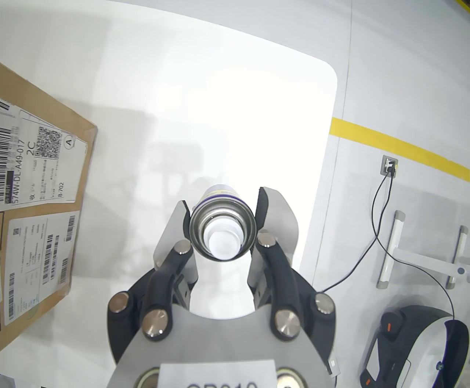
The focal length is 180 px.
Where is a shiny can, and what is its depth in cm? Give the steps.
Pixel: (220, 215)
Opposite edges: (198, 203), (246, 252)
Size in the image = sqrt((246 - 198)^2 + (252 - 203)^2) = 69 px
True size: about 3.9 cm
Depth = focal length * true size / size in the image = 180 * 3.9 / 69 = 10.2 cm
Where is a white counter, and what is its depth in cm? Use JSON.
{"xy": [220, 110], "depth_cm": 24.6}
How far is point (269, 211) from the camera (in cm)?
10.2
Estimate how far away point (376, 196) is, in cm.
100.1
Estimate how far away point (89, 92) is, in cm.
22.1
